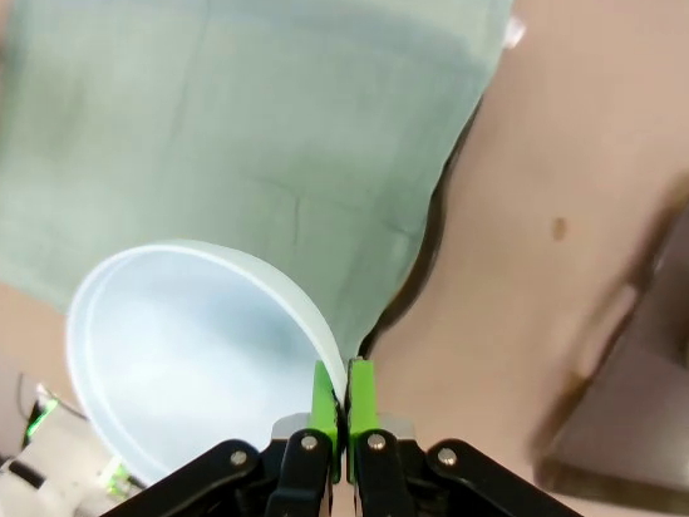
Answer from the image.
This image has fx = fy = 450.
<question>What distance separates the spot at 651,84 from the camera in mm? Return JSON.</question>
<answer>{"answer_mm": 255}</answer>
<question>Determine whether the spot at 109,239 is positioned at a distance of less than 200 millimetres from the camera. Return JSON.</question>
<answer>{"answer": false}</answer>
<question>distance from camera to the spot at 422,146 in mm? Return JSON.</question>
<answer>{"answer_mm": 278}</answer>
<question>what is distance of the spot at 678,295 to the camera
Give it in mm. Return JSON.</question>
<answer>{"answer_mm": 293}</answer>
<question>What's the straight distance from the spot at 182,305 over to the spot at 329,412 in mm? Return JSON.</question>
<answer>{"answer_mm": 76}</answer>
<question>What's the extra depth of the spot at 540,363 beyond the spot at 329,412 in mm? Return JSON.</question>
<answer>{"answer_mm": 215}</answer>
